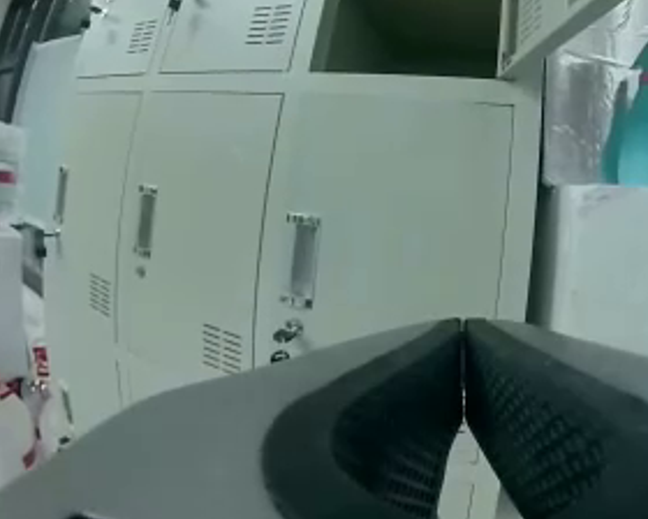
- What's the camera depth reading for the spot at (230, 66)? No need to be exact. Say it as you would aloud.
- four hundred seventy-nine millimetres
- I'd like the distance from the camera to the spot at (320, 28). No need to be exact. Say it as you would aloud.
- four hundred fourteen millimetres
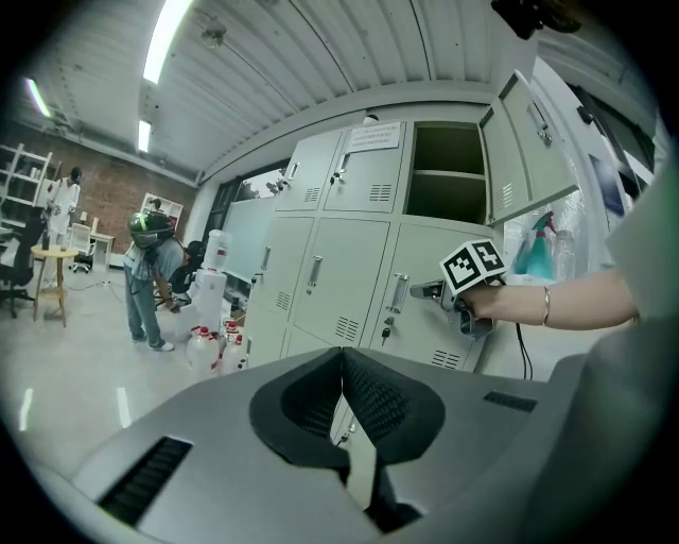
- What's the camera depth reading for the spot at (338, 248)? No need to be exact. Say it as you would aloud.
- five hundred thirty-six millimetres
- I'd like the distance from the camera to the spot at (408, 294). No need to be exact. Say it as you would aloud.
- four hundred thirteen millimetres
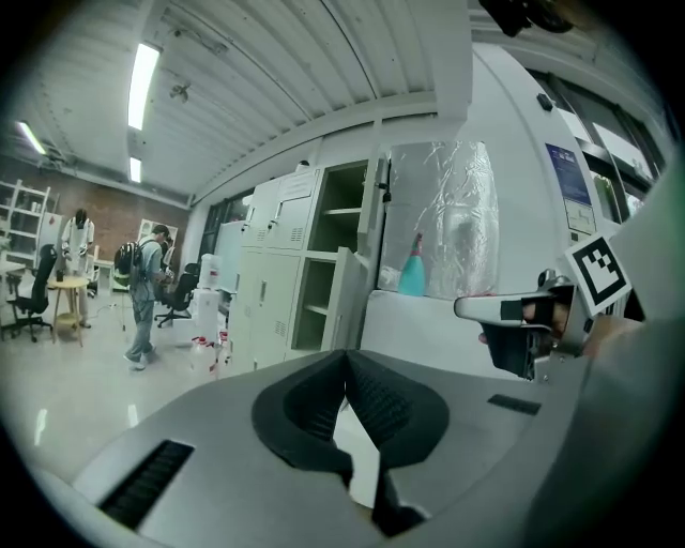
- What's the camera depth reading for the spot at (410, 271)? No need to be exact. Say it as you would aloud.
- five hundred twenty millimetres
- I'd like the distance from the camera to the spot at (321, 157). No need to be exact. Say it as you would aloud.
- one thousand four hundred twenty-two millimetres
